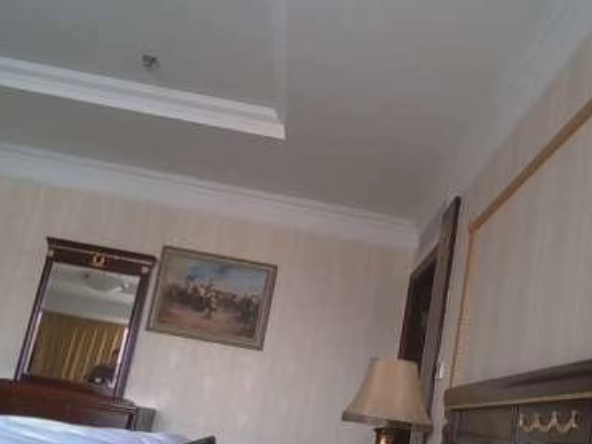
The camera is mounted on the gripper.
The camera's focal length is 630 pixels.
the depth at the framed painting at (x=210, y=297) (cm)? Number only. 417.9
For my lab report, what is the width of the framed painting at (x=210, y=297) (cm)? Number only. 75.3
